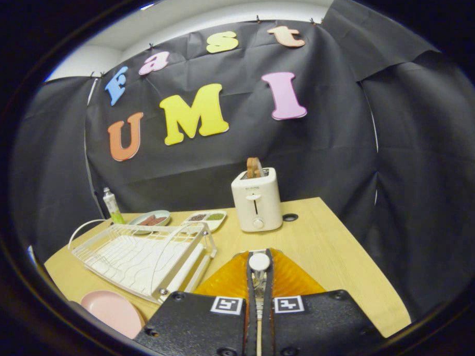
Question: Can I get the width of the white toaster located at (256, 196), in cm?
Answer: 11.8 centimetres

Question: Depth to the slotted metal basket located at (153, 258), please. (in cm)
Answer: 32.3 centimetres

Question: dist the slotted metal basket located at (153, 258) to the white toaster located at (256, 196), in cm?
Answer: 33.7 centimetres

